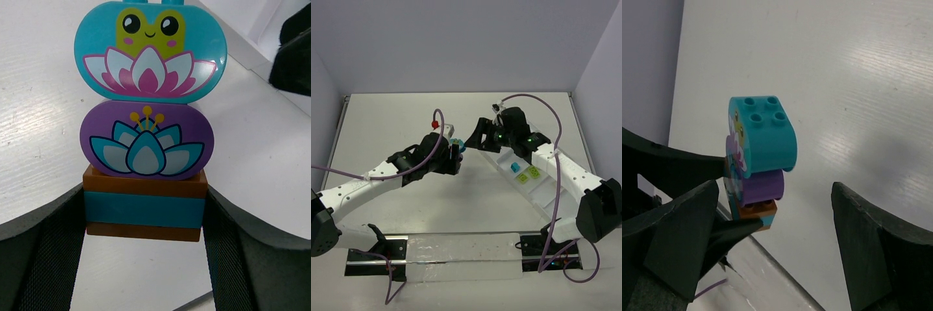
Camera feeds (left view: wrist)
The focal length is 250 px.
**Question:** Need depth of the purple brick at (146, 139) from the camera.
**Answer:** The purple brick at (146, 139) sits about 12.2 cm away.

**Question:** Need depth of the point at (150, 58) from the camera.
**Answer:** The point at (150, 58) sits about 10.6 cm away.

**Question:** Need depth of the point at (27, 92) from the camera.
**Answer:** The point at (27, 92) sits about 26.3 cm away.

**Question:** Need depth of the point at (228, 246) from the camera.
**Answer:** The point at (228, 246) sits about 8.9 cm away.

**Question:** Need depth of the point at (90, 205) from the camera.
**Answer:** The point at (90, 205) sits about 13.8 cm away.

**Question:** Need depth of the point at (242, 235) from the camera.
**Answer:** The point at (242, 235) sits about 7.7 cm away.

